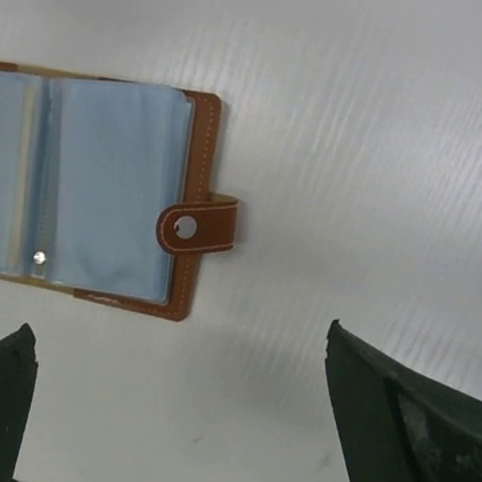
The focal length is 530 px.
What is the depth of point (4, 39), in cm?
24.7
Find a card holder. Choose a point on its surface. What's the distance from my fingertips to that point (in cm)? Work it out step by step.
Where the fingertips would meet: pixel (178, 344), depth ≈ 14.9 cm
Card holder: pixel (60, 181), depth ≈ 24.0 cm
Ahead = object depth - fingertip depth = 24.0 - 14.9 = 9.1 cm
Right of the fingertips ≈ -5.8 cm
Down from the fingertips ≈ -6.2 cm
Straight-line distance = √(ahead² + right² + down²) = √(9.1² + (-5.8)² + (-6.2)²) = 12.4 cm
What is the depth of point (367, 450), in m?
0.11
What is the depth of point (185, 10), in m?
0.23
